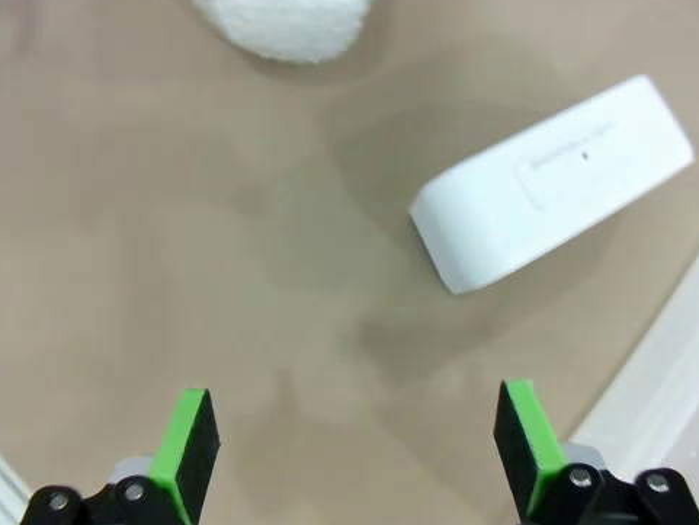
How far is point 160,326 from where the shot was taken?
26.4 cm

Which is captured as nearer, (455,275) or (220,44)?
(455,275)

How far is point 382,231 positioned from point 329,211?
1.17 inches

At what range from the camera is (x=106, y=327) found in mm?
263

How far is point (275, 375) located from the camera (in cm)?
26.5

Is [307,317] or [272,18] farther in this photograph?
[307,317]

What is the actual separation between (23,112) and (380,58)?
215mm

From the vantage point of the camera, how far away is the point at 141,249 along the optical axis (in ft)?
0.876

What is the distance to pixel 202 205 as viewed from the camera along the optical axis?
270 mm

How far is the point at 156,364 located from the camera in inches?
10.34

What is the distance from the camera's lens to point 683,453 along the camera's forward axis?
269 mm

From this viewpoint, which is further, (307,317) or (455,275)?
(307,317)

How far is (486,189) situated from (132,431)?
215 millimetres

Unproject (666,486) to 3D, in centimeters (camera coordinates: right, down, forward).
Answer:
(6.4, 4.6, 8.7)

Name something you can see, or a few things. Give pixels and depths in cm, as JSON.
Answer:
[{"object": "bare white slab clock", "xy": [551, 179], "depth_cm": 20.7}]

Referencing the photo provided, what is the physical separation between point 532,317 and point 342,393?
10.9 cm

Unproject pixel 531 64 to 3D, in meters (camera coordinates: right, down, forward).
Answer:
(0.108, -0.116, 0.286)

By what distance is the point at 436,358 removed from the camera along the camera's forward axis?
0.885 ft
